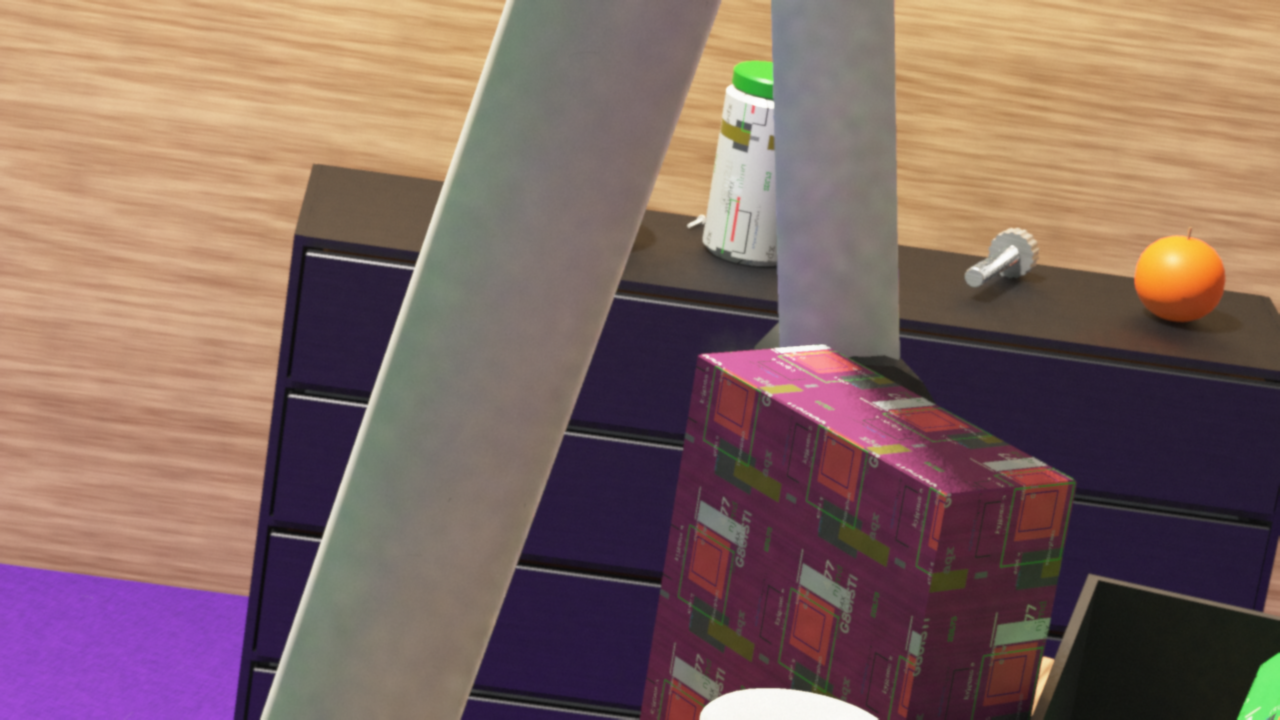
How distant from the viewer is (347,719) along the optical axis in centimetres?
109.4

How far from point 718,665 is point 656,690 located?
4.4cm

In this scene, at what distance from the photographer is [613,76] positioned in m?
1.021

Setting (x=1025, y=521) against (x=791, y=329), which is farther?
(x=791, y=329)

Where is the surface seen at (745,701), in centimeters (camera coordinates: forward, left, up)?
(133.6, -3.6, -11.8)

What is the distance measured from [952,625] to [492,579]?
14.42 inches

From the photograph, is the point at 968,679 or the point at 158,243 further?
the point at 158,243

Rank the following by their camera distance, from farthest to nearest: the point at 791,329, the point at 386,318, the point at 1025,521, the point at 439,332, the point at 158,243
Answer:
the point at 158,243
the point at 386,318
the point at 791,329
the point at 1025,521
the point at 439,332

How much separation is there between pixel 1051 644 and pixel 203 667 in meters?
0.921

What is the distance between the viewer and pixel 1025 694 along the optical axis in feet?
4.767

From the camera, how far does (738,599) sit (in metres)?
1.497

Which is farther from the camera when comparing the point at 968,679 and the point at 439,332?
the point at 968,679

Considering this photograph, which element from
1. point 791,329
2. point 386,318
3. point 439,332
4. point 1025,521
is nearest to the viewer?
point 439,332

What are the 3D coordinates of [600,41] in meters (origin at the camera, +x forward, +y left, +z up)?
(1.018, 0.010, 0.084)

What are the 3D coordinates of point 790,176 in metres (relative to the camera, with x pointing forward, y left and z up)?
(1.588, -0.062, 0.075)

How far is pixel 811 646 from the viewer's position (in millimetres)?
1462

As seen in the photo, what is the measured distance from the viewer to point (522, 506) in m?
1.081

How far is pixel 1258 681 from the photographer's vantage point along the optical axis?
4.679 feet

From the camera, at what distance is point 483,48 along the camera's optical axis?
3.611m

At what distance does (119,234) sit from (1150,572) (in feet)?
3.725

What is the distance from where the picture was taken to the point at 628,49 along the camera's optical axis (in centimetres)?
101.9

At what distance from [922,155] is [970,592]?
7.387 feet

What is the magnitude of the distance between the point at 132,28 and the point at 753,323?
2.958 feet
